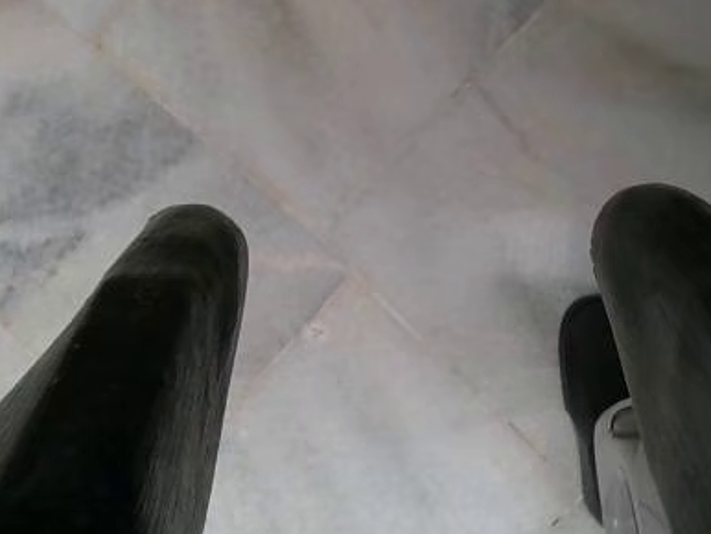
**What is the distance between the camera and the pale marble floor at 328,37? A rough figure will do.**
Looking through the camera, the pale marble floor at 328,37 is about 25 in away.

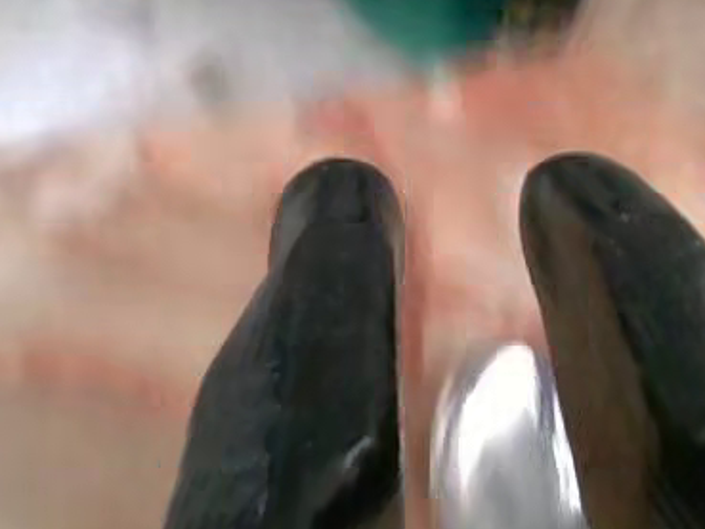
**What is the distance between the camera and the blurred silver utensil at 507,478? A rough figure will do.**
Looking through the camera, the blurred silver utensil at 507,478 is about 8 in away.

